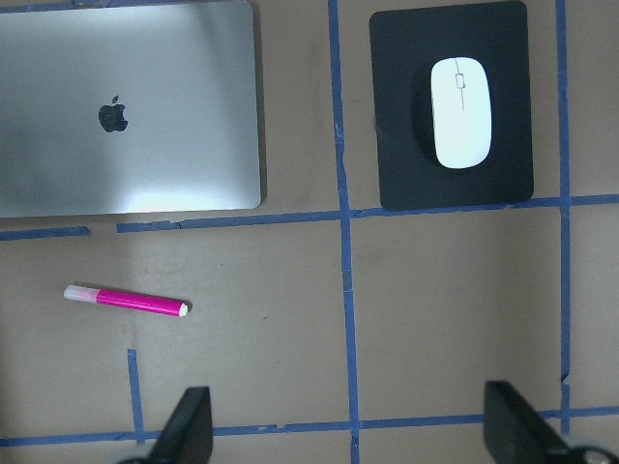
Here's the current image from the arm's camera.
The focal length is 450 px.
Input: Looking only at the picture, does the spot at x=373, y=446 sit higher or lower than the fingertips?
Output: In the picture, the spot at x=373, y=446 appears lower than the fingertips.
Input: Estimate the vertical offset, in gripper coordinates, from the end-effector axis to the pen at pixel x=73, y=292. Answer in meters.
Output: Go 0.040 m down.
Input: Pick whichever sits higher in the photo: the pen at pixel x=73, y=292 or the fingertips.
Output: In the photo, the pen at pixel x=73, y=292 appears higher than the fingertips.
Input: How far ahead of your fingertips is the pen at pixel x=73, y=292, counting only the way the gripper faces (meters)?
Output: The pen at pixel x=73, y=292 is 0.337 m ahead.
